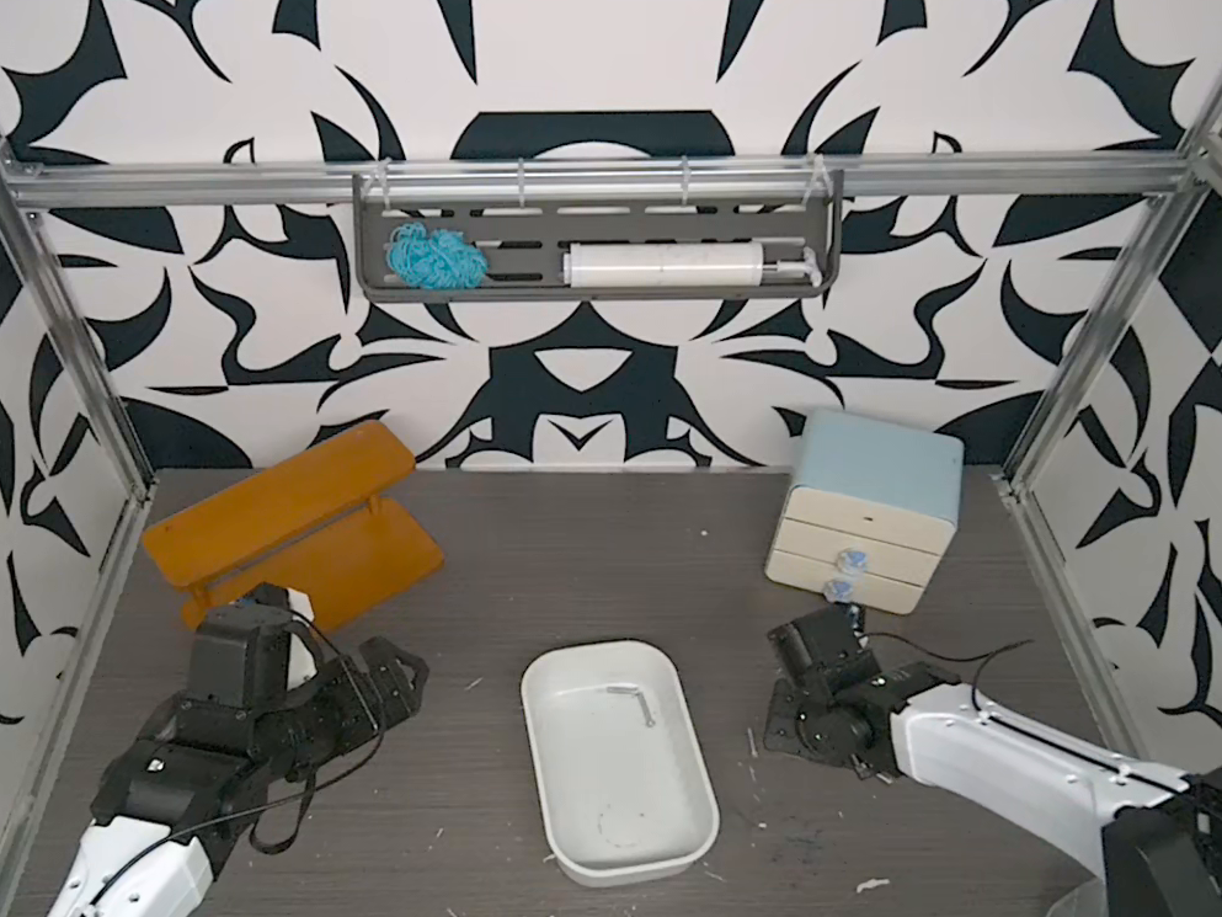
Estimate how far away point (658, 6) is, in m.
0.83
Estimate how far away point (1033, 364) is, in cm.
114.1
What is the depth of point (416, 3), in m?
0.83
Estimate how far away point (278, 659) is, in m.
0.61
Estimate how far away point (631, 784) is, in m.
0.94
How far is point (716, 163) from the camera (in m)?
0.94
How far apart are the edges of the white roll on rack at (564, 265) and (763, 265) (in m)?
0.20
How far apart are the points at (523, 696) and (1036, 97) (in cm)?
76.2
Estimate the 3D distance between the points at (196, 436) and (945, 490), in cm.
90.2
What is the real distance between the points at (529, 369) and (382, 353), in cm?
18.1
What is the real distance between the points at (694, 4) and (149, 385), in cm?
75.1
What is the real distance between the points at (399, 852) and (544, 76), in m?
0.75
